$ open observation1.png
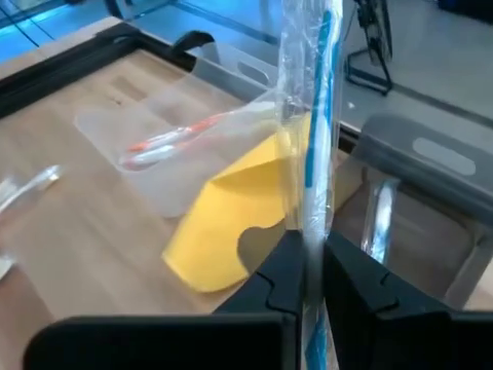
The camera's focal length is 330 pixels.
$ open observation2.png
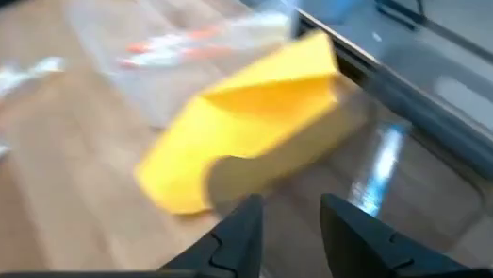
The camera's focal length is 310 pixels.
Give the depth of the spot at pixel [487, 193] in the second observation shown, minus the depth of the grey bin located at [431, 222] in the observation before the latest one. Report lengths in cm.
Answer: -7.2 cm
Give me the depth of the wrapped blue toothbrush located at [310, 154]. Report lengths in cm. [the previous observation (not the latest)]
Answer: 10.6 cm
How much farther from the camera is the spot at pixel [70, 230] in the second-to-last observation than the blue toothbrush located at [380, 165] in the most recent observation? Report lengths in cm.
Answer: 13.1 cm
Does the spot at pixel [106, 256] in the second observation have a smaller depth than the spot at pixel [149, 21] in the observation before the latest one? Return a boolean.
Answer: true
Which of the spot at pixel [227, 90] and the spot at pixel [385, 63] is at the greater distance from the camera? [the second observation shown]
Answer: the spot at pixel [227, 90]
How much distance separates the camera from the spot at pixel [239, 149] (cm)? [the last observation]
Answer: 27.6 cm
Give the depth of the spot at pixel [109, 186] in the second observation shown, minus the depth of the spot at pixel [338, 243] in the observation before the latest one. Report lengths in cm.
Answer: 19.0 cm
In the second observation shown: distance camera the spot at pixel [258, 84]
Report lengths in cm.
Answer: 27.8 cm
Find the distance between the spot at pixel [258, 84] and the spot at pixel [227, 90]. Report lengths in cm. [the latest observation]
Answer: 2.8 cm
